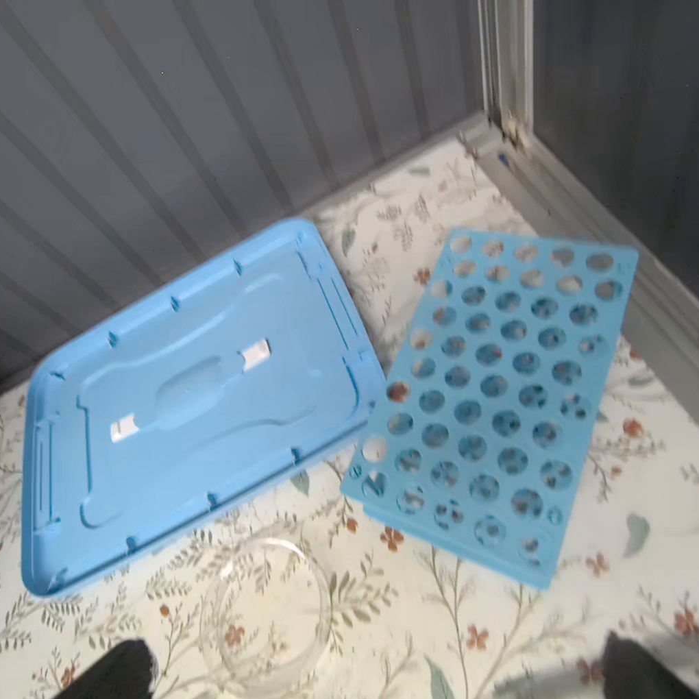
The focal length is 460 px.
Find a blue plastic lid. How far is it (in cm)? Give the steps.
Pixel: (225, 384)
Endpoints: (23, 491), (355, 311)
Size in the image = √((355 − 23)² + (491 − 311)²) = 378 px
Actual size ≈ 33.4 cm
Depth = focal length × actual size ÷ size in the image = 460 × 33.4 ÷ 378 = 40.6 cm
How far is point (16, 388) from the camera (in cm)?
50.2
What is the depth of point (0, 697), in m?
0.353
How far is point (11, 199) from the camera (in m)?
0.411
